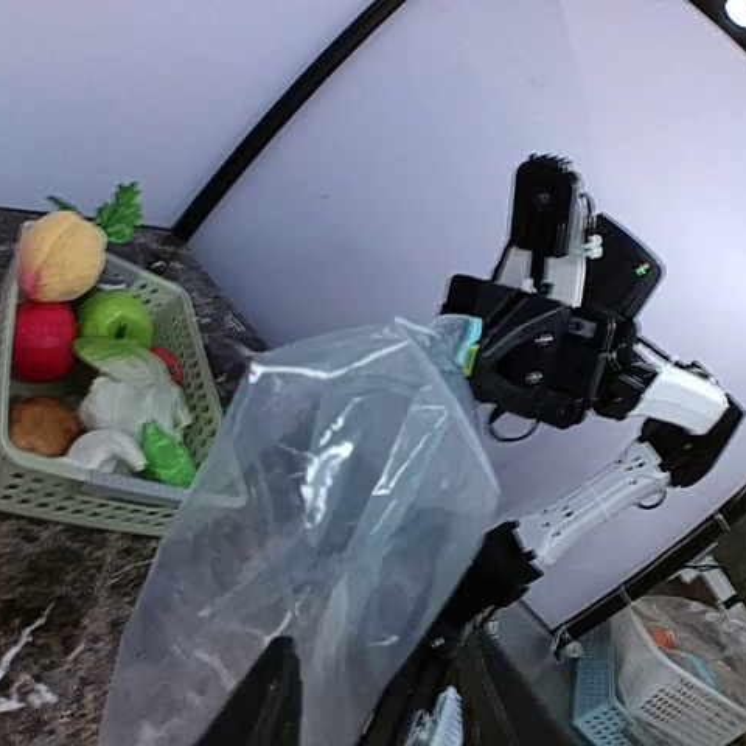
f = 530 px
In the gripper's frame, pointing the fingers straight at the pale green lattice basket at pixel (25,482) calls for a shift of 0.231 m to the left and 0.099 m down.
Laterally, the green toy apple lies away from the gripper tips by 0.228 m to the left.
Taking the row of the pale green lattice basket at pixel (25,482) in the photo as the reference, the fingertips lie below it.
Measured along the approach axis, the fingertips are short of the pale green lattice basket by 0.180 m.
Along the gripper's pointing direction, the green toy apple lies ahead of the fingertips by 0.345 m.
